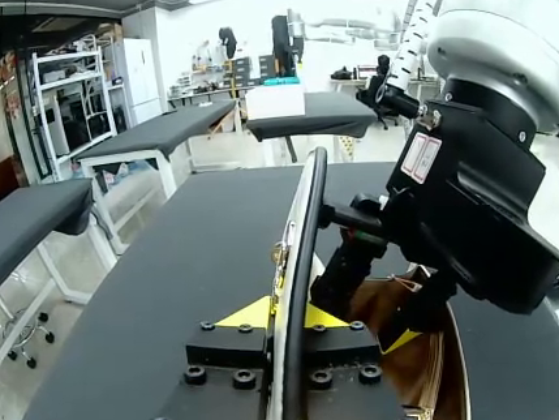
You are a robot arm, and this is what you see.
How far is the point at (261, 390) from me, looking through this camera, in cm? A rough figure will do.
6 cm

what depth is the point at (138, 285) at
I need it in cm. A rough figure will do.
39 cm

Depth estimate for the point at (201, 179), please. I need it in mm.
760 mm

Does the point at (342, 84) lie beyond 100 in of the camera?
Yes

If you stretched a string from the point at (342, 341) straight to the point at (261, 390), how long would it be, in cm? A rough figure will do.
3 cm

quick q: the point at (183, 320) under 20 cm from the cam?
No

